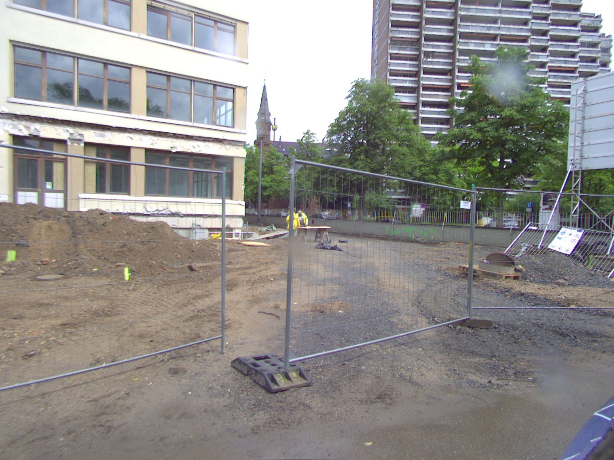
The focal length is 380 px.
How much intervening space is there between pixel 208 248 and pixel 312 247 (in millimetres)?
5938

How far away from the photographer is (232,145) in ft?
76.1

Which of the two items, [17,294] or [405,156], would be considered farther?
[405,156]

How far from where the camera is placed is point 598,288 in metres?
8.31

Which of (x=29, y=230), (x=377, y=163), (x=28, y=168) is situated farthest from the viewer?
(x=377, y=163)

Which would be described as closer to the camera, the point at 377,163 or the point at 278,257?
the point at 278,257

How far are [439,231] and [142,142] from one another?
675 inches

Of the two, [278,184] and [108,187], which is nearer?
[108,187]

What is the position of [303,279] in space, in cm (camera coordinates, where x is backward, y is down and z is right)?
(-918, 114, -8)

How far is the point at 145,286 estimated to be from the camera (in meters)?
7.27

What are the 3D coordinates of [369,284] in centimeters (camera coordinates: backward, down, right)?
(-856, 117, 139)

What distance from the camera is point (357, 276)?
9498 millimetres

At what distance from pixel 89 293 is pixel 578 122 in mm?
17690

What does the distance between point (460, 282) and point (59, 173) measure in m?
19.3

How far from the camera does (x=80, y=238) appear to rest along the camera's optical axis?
10.2m

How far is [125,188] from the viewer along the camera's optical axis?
20520 millimetres

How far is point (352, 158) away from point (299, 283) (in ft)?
85.5

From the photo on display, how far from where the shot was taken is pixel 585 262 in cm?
1223

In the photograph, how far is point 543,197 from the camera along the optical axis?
36.0 metres

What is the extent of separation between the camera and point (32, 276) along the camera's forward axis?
7.56 m

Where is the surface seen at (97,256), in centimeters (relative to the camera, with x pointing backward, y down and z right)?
(-978, 67, -543)

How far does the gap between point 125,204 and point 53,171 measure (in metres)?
3.61

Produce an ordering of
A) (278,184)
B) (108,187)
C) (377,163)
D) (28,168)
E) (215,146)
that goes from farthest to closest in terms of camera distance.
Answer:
(278,184)
(377,163)
(28,168)
(215,146)
(108,187)
